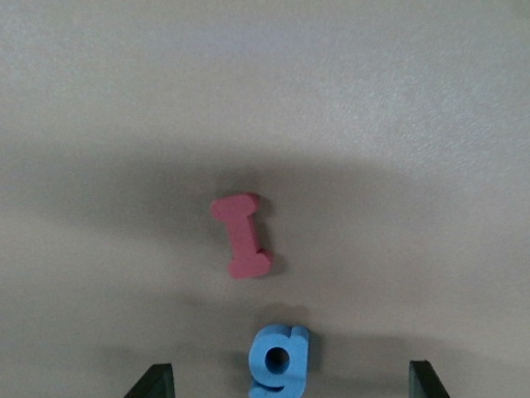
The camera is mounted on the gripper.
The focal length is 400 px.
Depth estimate for the blue letter at (278, 350), please. [mm] Reply in plain English.
Looking through the camera, the blue letter at (278, 350) is about 168 millimetres away.
Give the lateral move that would center the gripper on the blue letter at (278, 350). [mm] Reply in plain English.
The left/right displacement of the blue letter at (278, 350) relative to the tool tip is 6 millimetres left.
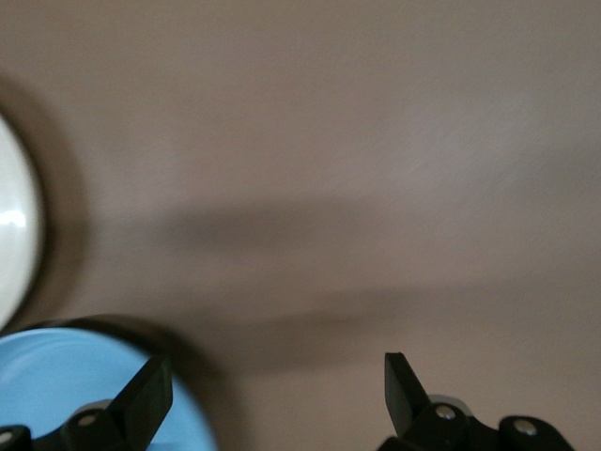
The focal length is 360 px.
Depth estimate for the round matte blue plate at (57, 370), please. [mm] Reply in plain English.
Looking through the camera, the round matte blue plate is about 248 millimetres away.
Give the lateral move that would center the gripper on the round matte blue plate. [mm] Reply in plain English.
The left/right displacement of the round matte blue plate relative to the tool tip is 157 millimetres left.
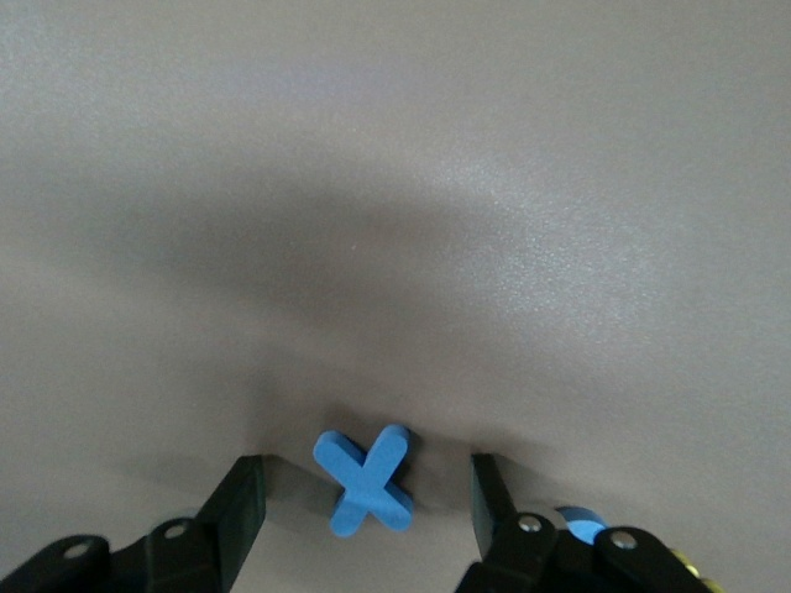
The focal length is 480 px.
Depth estimate for the blue X-shaped letter, please. [mm] Reply in plain English.
Looking through the camera, the blue X-shaped letter is about 144 millimetres away.
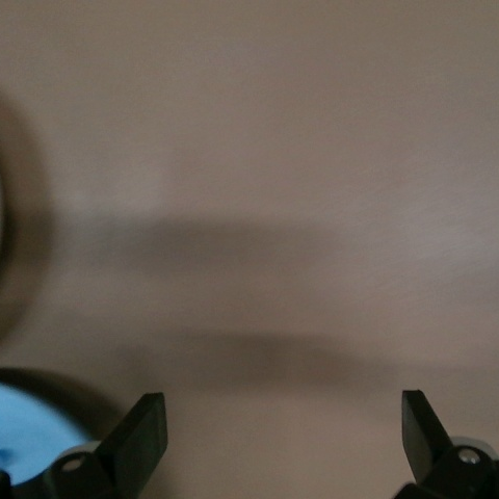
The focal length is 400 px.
Depth estimate for the round matte blue plate at (23, 434), please. [mm] Reply in plain English.
Looking through the camera, the round matte blue plate at (23, 434) is about 235 millimetres away.
